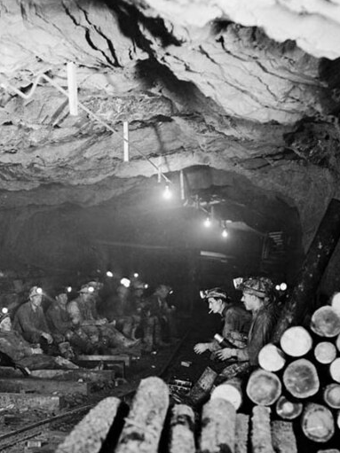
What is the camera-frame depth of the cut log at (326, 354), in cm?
517.6
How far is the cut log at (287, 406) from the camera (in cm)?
523.0
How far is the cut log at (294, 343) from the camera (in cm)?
524.2
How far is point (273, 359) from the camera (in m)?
5.301
